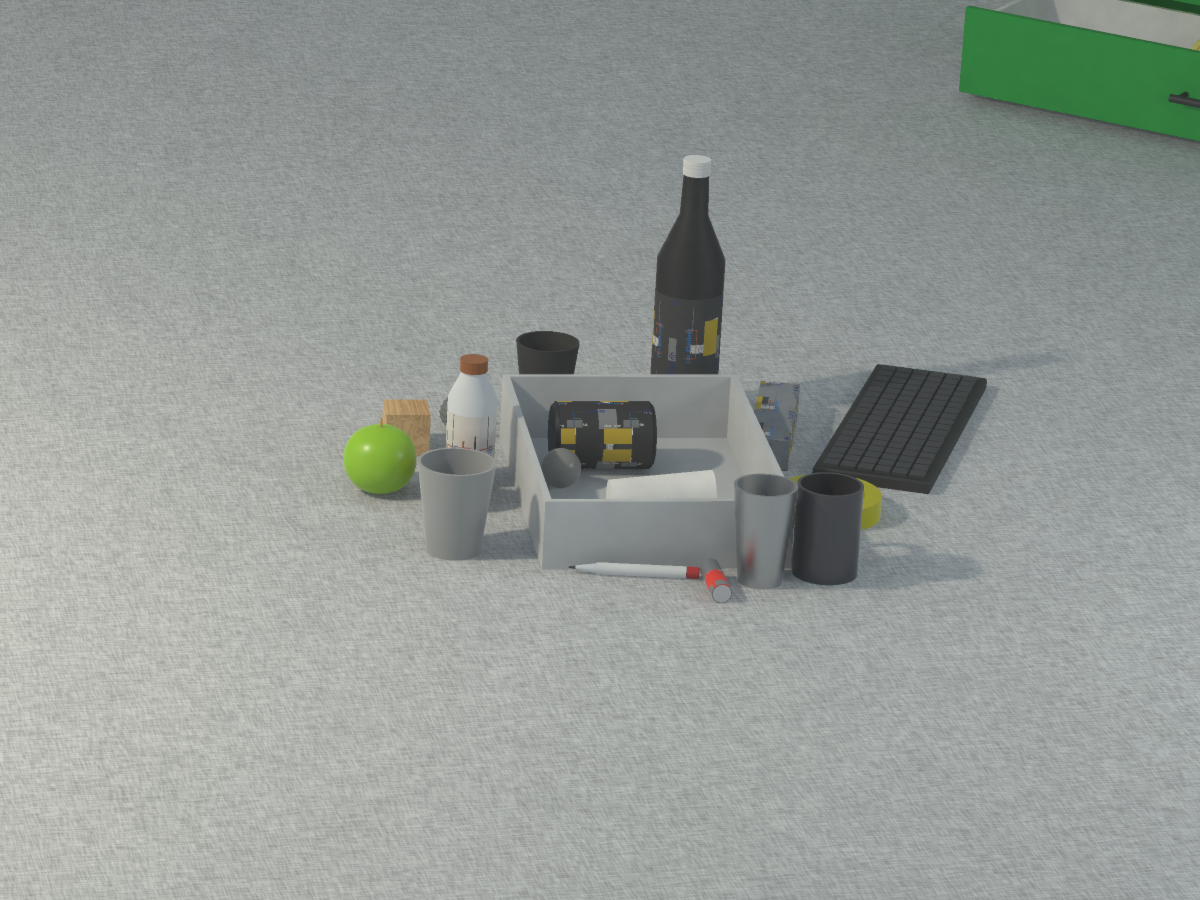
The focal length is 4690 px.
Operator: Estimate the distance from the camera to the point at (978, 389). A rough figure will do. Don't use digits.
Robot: five hundred thirty-six centimetres
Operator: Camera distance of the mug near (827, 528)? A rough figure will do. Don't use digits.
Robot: four hundred eighty centimetres
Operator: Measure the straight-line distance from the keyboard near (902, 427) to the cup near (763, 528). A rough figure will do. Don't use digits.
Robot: forty-nine centimetres
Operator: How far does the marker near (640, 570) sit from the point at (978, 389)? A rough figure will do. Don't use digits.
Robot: seventy centimetres
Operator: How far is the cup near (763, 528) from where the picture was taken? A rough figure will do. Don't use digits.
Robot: four hundred seventy-seven centimetres
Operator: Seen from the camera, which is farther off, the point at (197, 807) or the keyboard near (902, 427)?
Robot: the keyboard near (902, 427)
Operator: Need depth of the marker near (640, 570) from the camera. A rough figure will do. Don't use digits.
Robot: four hundred eighty-one centimetres
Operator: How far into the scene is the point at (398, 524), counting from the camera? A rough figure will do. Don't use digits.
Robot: four hundred ninety-two centimetres
